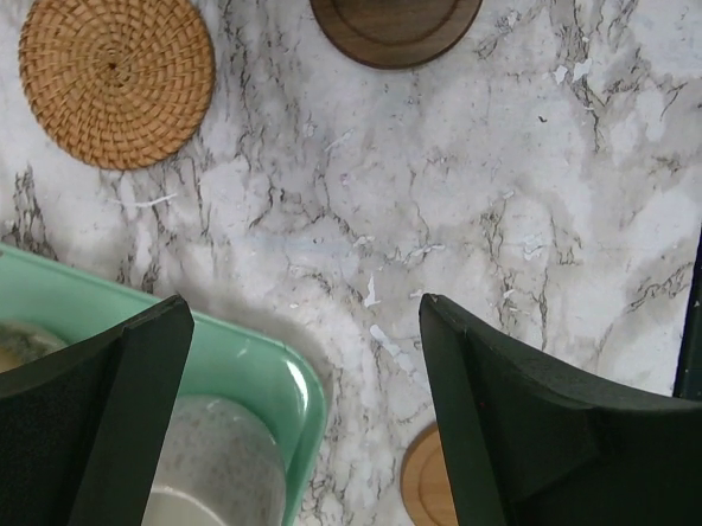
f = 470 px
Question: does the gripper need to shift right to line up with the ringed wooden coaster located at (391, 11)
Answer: Yes.

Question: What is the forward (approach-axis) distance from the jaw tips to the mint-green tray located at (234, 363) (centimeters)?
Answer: Around 4.1 cm.

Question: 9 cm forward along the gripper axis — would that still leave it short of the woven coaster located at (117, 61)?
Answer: Yes.

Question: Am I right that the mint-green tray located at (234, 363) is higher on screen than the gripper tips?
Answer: No.

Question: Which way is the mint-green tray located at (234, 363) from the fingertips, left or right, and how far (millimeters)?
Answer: Left 47 mm.

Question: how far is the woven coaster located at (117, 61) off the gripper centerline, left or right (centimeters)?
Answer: Left 10.4 cm.

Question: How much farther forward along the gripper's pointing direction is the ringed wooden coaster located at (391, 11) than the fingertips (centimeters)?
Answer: Around 16.2 cm.

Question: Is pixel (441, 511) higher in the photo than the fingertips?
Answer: No.

